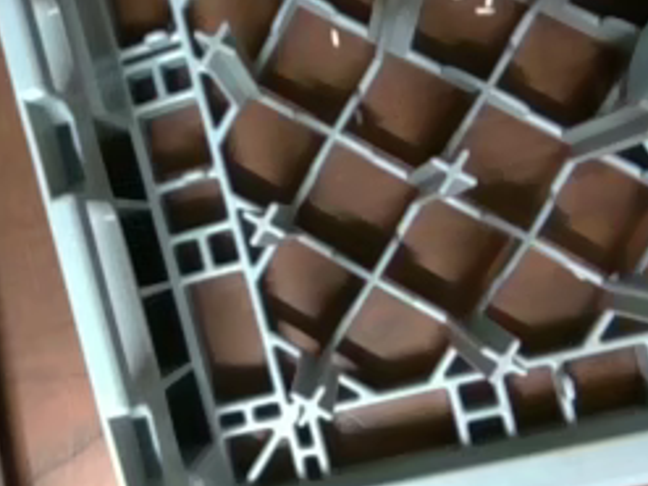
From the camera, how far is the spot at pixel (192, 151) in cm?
32.8
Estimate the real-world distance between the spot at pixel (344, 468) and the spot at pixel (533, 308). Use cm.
9.0
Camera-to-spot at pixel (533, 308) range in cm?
32.7
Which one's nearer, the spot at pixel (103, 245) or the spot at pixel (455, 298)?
spot at pixel (103, 245)
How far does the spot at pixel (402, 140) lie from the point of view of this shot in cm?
33.1
